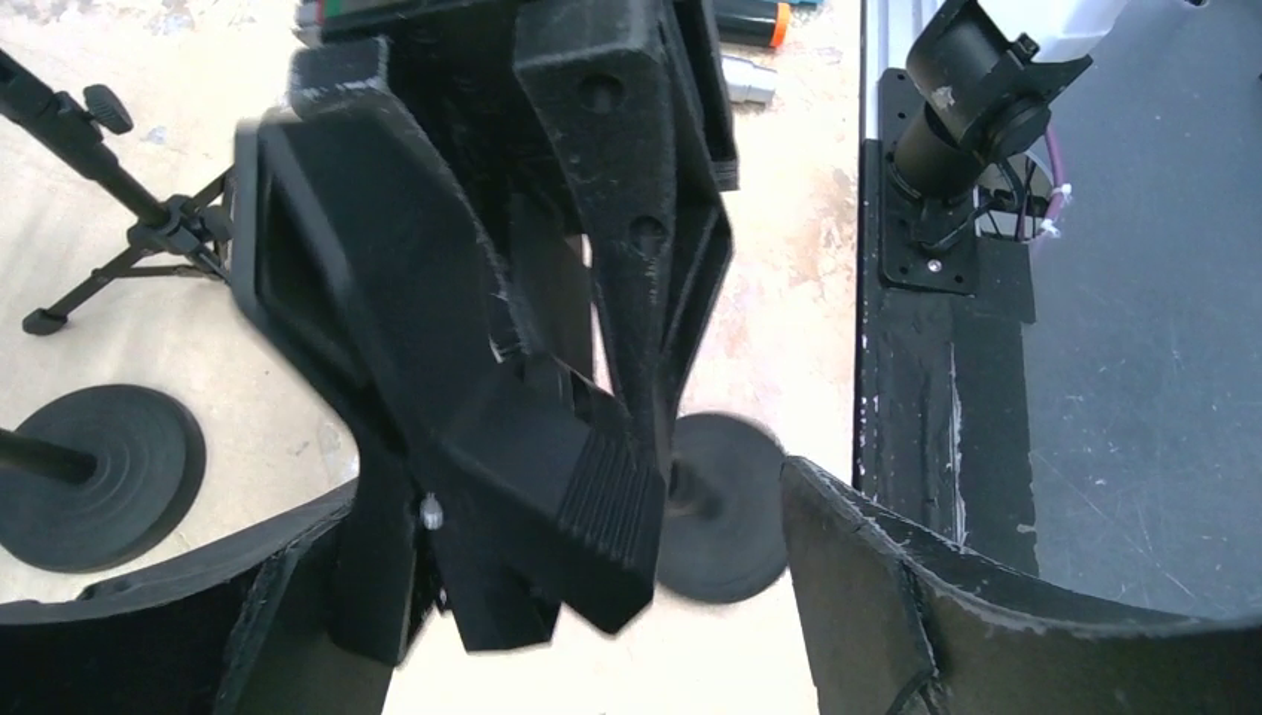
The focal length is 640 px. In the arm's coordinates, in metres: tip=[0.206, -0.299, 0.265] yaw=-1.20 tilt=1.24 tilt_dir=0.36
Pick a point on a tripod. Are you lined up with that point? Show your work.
Tripod: pixel (134, 231)
Spot straight below the gripper: (614, 569)
Offset right in the image ≈ -0.277 m
Offset up in the image ≈ 0.174 m
Image right, in the arm's axes = (cos(yaw), sin(yaw)) = (cos(-1.20), sin(-1.20)) = (0.362, -0.932)
Image up, in the arm's axes = (-sin(yaw), cos(yaw)) = (0.932, 0.362)
Move = offset right × image right + offset up × image up = -0.277 × (0.362, -0.932) + 0.174 × (0.932, 0.362) = (0.062, 0.321) m
New position = tip + move = (0.206, -0.299) + (0.062, 0.321) = (0.268, 0.022) m
Distance to move = √(0.062² + 0.321²) = 0.327 m
Lined up (within 0.02 m)? 0.327 ≥ 0.02, so no
